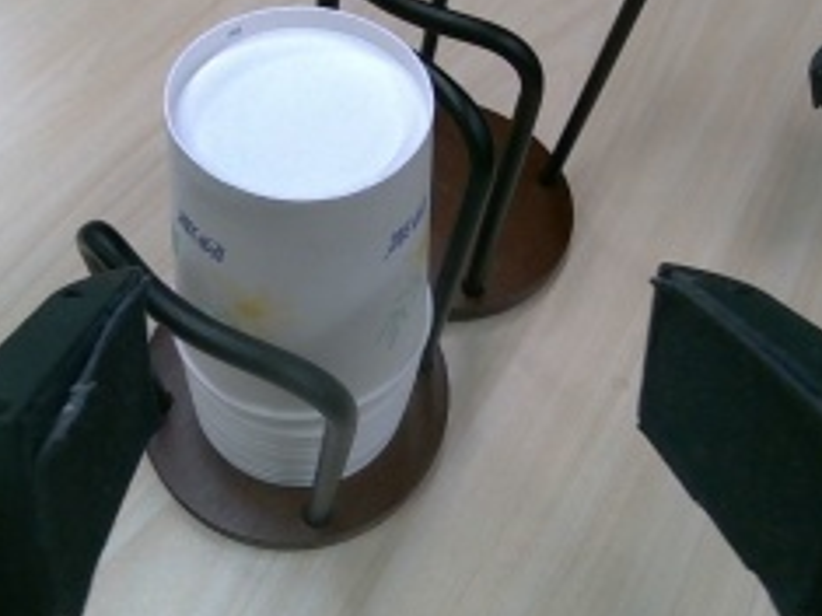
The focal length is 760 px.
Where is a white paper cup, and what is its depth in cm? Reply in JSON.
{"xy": [295, 85], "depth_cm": 16.1}
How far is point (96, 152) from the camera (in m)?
0.33
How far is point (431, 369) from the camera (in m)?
0.27
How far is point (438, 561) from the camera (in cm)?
24.2
